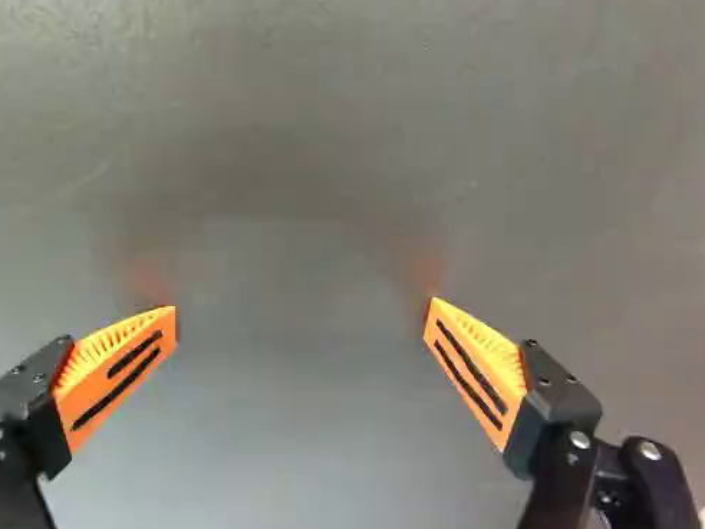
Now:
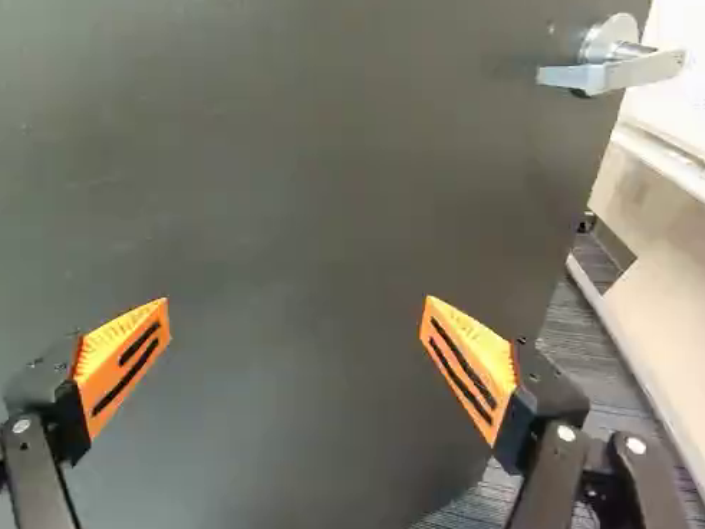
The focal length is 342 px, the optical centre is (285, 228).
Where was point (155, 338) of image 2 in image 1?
moved
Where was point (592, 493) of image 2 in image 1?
on the gripper
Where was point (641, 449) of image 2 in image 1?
on the gripper
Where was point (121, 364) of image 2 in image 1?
on the gripper
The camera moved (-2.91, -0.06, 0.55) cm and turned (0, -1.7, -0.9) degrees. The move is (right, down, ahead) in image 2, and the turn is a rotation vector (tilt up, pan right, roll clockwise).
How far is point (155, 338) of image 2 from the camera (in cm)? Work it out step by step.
Same point in image 1: it moved, so can't triangulate
Depth by eye ≈ 17.9 cm
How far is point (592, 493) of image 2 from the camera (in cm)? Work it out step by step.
Same point in image 1: it moves with the camera, so can't triangulate
Depth by eye ≈ 10.2 cm
